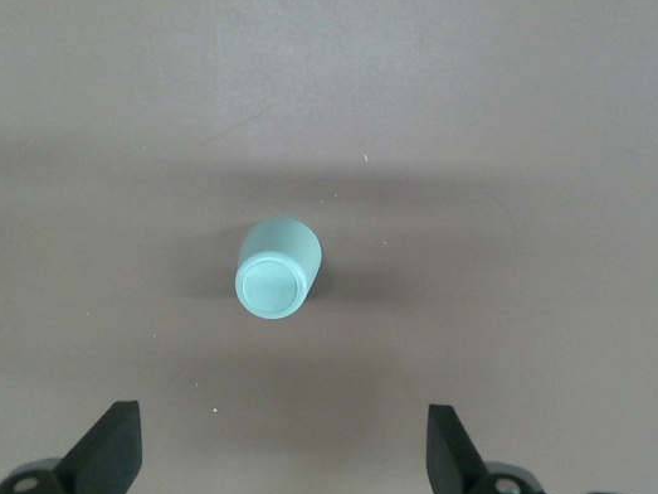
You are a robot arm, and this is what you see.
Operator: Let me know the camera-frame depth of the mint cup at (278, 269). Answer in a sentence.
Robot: Seen from the camera, the mint cup at (278, 269) lies at a depth of 373 mm.
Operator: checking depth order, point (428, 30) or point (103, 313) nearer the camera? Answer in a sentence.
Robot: Of point (428, 30) and point (103, 313), the one in front from the camera's view is point (428, 30).
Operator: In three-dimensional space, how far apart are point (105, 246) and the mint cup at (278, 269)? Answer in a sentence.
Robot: The distance separating point (105, 246) and the mint cup at (278, 269) is roughly 194 mm.
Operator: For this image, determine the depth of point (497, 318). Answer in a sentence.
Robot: From the look of it, point (497, 318) is 476 mm from the camera.
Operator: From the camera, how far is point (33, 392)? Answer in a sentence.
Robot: The distance between the lens and point (33, 392) is 503 mm.
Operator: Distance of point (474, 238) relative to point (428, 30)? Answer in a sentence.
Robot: Between point (428, 30) and point (474, 238), the distance is 187 mm.
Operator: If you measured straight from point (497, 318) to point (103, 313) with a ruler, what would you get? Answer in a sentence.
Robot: The distance of point (497, 318) from point (103, 313) is about 386 mm.
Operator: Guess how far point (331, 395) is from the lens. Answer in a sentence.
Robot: In this image, the depth of point (331, 395) is roughly 501 mm.
